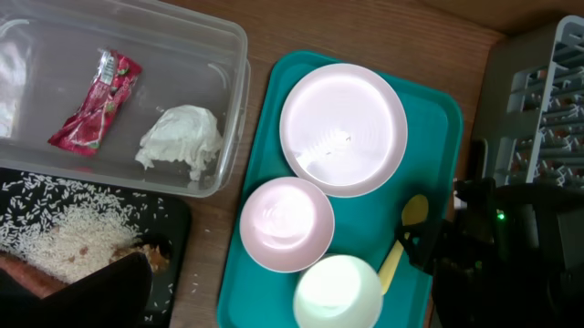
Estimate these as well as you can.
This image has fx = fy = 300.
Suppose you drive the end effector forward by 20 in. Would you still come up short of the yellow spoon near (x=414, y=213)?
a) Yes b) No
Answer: b
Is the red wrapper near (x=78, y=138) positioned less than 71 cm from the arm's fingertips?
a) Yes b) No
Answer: a
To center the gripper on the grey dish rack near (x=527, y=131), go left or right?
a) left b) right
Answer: b
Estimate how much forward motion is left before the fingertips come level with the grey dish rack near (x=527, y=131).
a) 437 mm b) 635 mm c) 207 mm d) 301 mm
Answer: d
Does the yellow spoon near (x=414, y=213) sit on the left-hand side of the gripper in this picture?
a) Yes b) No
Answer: b
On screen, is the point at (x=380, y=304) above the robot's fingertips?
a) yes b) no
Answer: b
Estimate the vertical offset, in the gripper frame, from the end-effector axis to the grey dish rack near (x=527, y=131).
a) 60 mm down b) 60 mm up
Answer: a
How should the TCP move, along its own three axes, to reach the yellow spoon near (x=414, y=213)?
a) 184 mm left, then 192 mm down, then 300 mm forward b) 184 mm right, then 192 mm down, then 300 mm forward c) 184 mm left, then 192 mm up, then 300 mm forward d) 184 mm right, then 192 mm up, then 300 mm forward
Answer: b
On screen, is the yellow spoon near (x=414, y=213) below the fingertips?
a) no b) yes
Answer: a
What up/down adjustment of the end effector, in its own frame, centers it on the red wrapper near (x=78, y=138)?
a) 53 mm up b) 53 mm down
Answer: b
